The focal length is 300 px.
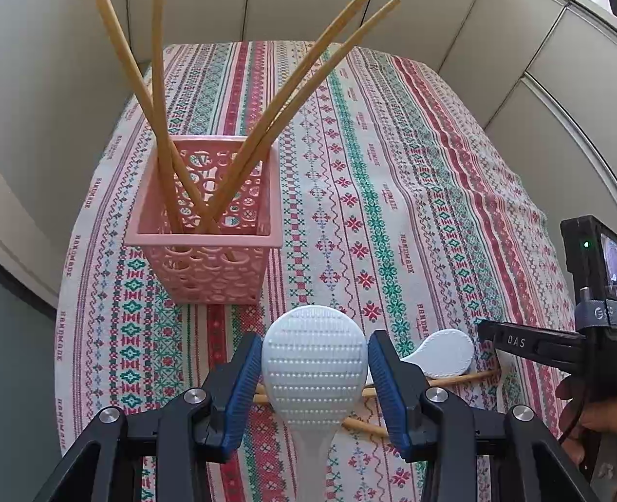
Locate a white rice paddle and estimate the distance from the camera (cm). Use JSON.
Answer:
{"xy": [314, 357], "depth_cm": 11.5}

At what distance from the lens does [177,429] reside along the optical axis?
61 millimetres

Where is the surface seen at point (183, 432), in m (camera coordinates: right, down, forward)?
(-0.032, 0.045, 0.060)

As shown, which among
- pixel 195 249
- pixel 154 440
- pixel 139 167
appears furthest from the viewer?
pixel 139 167

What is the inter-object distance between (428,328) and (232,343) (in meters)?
0.17

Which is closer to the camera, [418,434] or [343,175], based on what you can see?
[418,434]

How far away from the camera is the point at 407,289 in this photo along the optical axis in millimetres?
266

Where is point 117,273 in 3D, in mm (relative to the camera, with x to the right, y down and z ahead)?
(-160, 17, 215)

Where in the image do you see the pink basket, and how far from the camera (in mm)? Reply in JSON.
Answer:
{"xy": [203, 240], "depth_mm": 137}

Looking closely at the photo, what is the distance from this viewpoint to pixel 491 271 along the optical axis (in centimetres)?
30.0

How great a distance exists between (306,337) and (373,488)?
0.17 m

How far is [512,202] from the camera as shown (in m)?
0.36

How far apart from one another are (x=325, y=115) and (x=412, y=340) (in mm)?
303

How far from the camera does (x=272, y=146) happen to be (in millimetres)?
175

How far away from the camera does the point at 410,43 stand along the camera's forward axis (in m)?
0.92

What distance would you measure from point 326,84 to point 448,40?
3.049 ft

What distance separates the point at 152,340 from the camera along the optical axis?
0.648 ft

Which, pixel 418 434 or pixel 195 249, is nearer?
pixel 418 434

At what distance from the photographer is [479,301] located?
0.28 meters
